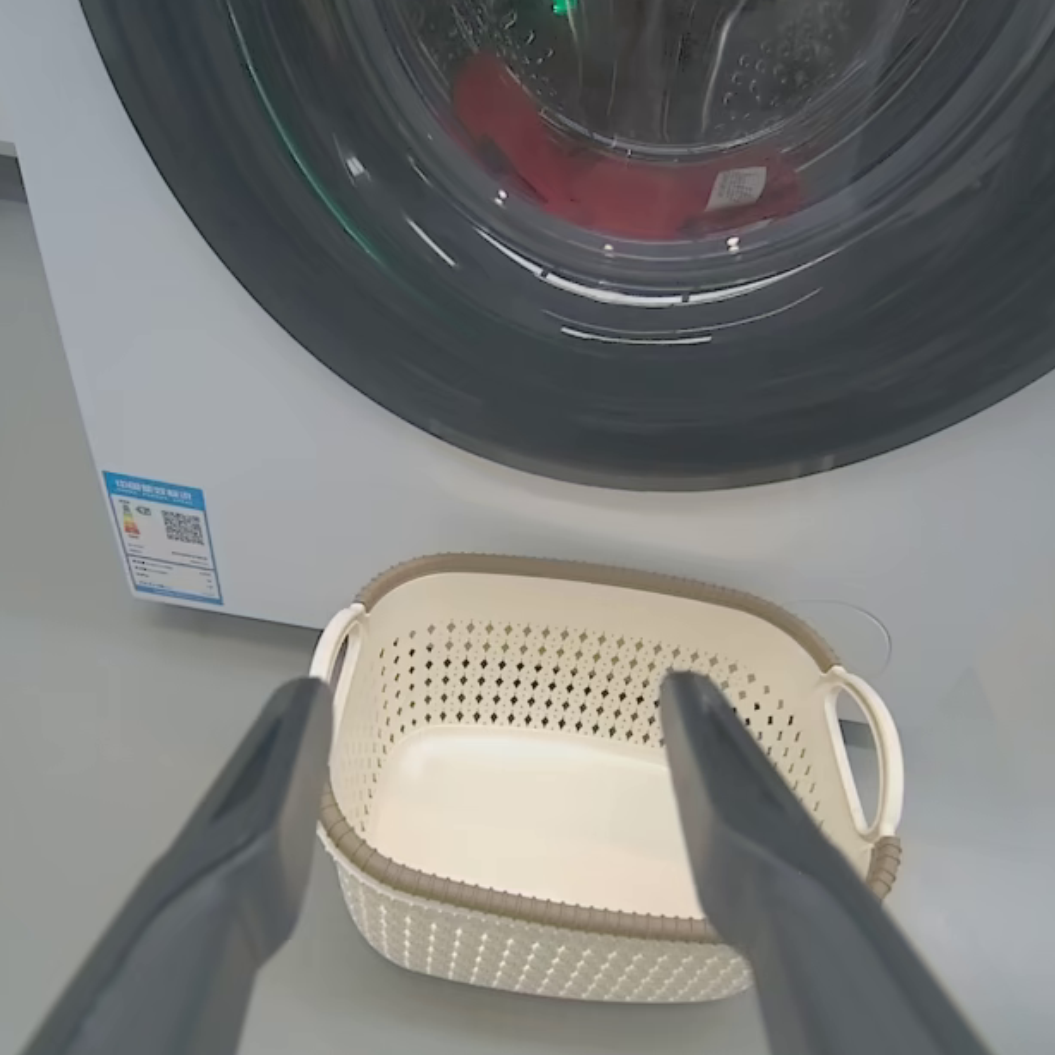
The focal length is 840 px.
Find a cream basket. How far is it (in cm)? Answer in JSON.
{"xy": [500, 815], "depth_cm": 45.9}
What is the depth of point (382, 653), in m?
0.422
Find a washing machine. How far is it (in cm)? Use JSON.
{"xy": [683, 262], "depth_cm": 34.4}
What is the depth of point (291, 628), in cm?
52.5
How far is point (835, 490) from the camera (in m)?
0.388
